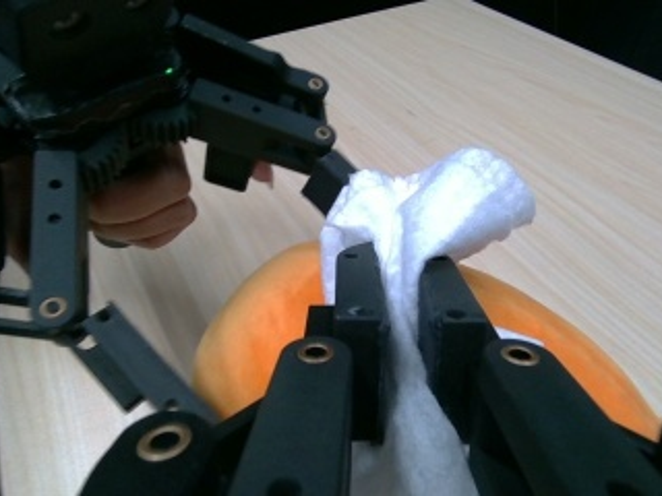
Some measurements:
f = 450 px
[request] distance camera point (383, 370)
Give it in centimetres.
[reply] roughly 8.0 centimetres
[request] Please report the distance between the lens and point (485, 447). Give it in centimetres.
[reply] roughly 6.7 centimetres
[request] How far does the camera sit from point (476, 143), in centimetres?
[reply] roughly 37.1 centimetres
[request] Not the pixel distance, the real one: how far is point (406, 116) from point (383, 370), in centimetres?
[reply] roughly 35.6 centimetres
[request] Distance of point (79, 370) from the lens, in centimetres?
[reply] roughly 23.6 centimetres
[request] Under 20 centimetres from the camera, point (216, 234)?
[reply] no
